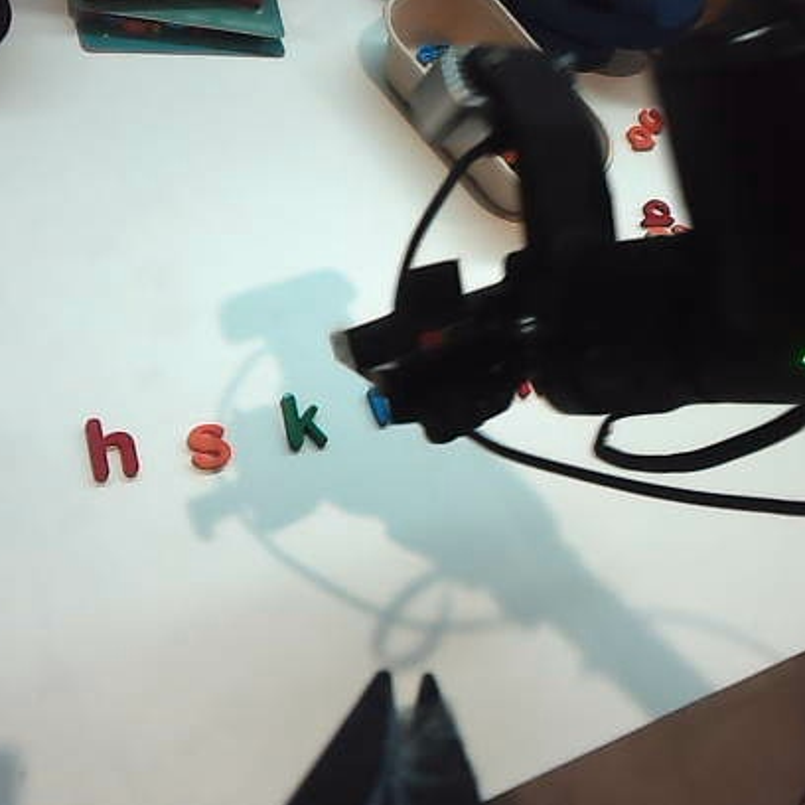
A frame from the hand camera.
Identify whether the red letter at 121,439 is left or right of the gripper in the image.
left

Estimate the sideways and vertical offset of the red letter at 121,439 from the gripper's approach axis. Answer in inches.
7.0 in to the left, 7.0 in down

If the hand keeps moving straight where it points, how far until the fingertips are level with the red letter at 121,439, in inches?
about 11.9 in

